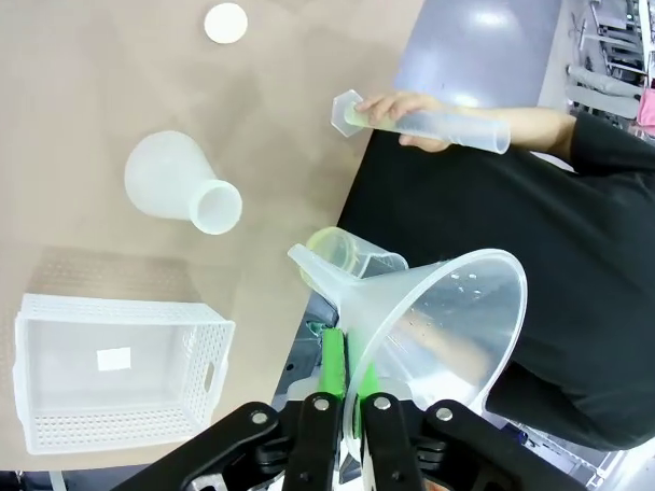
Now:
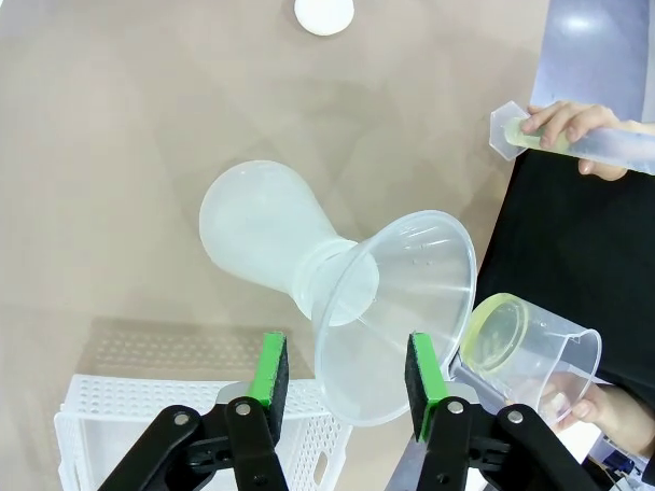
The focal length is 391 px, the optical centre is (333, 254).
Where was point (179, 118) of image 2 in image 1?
[116, 100]
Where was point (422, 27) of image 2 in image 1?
[300, 36]
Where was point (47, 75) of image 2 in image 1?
[25, 62]
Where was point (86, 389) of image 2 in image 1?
[35, 302]
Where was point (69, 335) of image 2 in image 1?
[23, 261]
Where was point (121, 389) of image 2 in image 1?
[60, 303]
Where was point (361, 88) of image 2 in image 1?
[246, 82]
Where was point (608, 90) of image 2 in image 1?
[502, 84]
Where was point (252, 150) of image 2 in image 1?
[165, 124]
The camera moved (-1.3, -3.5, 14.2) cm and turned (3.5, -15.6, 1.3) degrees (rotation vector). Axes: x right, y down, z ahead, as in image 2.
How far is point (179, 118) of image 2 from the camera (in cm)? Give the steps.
In image 1: (116, 100)
Lens distortion: too large to triangulate
Depth ≈ 28.8 cm
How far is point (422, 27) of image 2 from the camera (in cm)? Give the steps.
In image 1: (300, 36)
Lens distortion: too large to triangulate
Depth ≈ 35.9 cm
